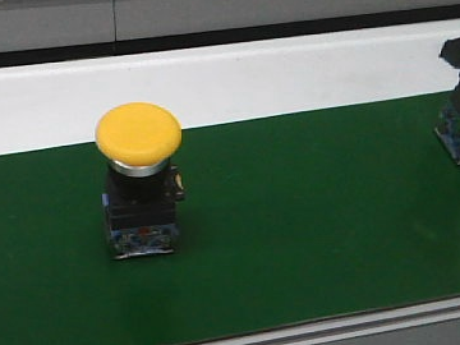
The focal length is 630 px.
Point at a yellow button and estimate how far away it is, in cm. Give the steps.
Pixel: (138, 133)
Edge pixels: (96, 134), (180, 134)
Apparent size = 180 − 96 = 84 px
True size ≈ 3.6 cm
Distance = focal length × true size / apparent size = 630 × 3.6 / 84 = 27.0 cm
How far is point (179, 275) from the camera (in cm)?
31.8
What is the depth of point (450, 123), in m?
0.363
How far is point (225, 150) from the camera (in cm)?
37.5
